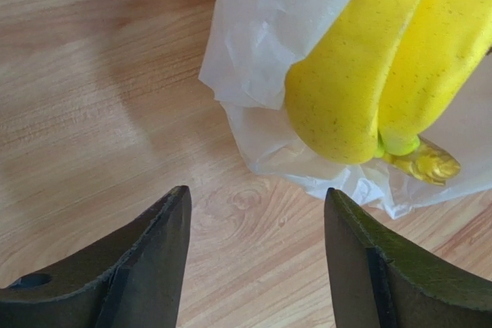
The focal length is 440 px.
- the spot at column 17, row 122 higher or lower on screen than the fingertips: higher
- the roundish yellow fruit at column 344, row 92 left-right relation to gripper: right
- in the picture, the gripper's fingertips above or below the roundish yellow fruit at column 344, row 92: below
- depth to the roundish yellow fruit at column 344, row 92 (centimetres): 12.7
